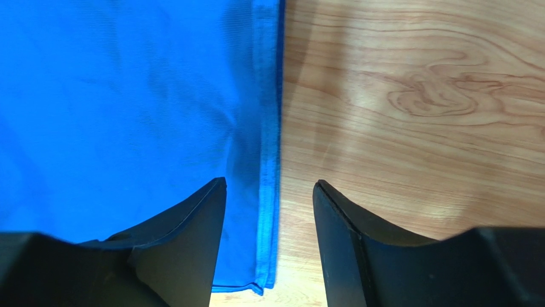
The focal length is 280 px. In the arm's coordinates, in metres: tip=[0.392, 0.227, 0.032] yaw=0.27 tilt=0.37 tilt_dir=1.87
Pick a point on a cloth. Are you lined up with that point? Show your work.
Cloth: at (141, 80)
Where the gripper would land: (268, 170)
Gap right in the image: about -0.062 m
Gap up in the image: about 0.053 m
Image right, in the arm's axes = (cos(yaw), sin(yaw)) = (cos(0.27), sin(0.27)) = (0.964, 0.267)
Image up, in the arm's axes = (-sin(yaw), cos(yaw)) = (-0.267, 0.964)
Move = gap right * image right + gap up * image up = -0.062 * (0.964, 0.267) + 0.053 * (-0.267, 0.964) = (-0.074, 0.035) m
Goal = tip + move = (0.392, 0.227) + (-0.074, 0.035) = (0.318, 0.262) m
Length of the move = sqrt((-0.074)^2 + 0.035^2) = 0.082 m
Lined up (within 0.02 m)? 0.082 >= 0.02, so no
